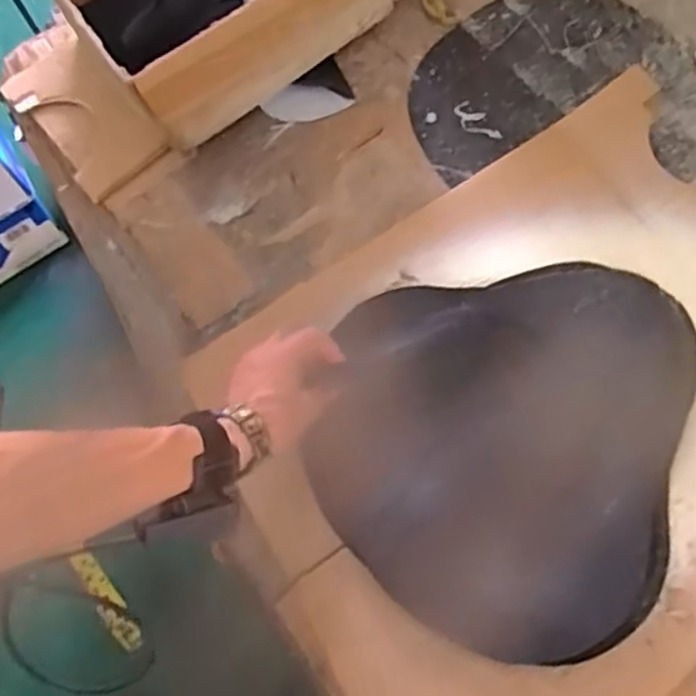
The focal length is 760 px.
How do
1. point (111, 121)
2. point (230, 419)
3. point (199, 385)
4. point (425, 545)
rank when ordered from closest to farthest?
1. point (230, 419)
2. point (425, 545)
3. point (199, 385)
4. point (111, 121)

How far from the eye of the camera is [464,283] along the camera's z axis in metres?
0.770

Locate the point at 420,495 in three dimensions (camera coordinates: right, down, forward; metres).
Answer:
(0.066, 0.124, 0.691)

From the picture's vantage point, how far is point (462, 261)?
77.8cm

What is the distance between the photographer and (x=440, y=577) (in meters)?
0.663

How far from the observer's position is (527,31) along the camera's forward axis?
2.911 ft

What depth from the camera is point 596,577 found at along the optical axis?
24.99 inches

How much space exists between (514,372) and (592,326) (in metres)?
0.090

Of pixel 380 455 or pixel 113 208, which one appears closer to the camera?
pixel 380 455

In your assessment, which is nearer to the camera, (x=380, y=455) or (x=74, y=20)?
(x=380, y=455)

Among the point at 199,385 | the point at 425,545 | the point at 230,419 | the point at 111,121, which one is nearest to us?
the point at 230,419

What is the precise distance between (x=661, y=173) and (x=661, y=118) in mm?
72

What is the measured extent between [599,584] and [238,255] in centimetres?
48.6

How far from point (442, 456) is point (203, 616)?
0.930 m

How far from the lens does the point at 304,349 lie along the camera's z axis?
673 mm

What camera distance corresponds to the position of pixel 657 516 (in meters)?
0.650

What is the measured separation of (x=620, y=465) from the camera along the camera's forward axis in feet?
2.198

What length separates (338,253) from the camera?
2.701 ft

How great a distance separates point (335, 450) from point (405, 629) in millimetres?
155

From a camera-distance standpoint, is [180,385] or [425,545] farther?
[180,385]

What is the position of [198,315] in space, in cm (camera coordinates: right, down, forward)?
(-15.6, -3.9, 84.1)

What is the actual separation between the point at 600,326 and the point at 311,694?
941 millimetres

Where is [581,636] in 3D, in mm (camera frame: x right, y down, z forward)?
(184, 219, 618)
